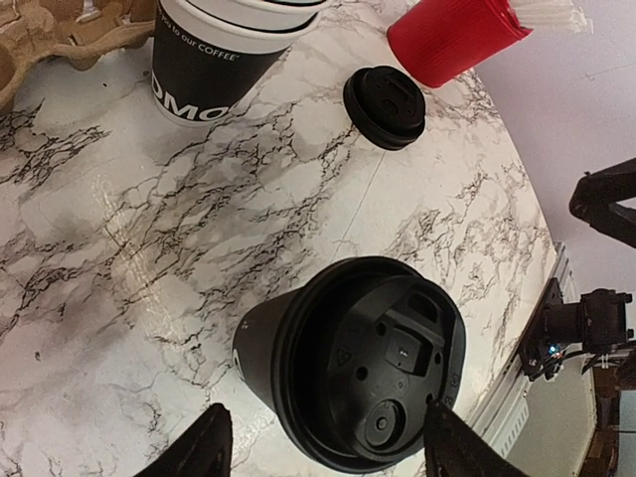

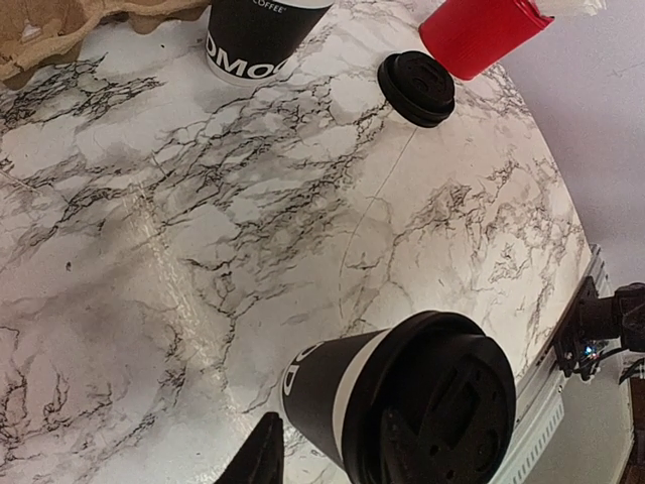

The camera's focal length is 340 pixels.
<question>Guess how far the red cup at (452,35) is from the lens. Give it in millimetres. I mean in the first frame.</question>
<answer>Approximately 302 millimetres.</answer>
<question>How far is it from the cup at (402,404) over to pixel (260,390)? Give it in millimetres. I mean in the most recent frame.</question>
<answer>Approximately 124 millimetres.</answer>
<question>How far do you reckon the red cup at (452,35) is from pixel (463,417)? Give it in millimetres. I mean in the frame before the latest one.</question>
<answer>Approximately 414 millimetres.</answer>
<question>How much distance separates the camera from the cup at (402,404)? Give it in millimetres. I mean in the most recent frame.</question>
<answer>Approximately 97 millimetres.</answer>
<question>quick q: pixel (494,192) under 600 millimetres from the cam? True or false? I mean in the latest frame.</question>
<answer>True.</answer>
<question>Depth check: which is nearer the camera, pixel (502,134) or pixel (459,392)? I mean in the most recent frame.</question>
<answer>Pixel (459,392).</answer>
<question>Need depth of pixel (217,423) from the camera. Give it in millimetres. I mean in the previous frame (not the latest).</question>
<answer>Approximately 81 millimetres.</answer>
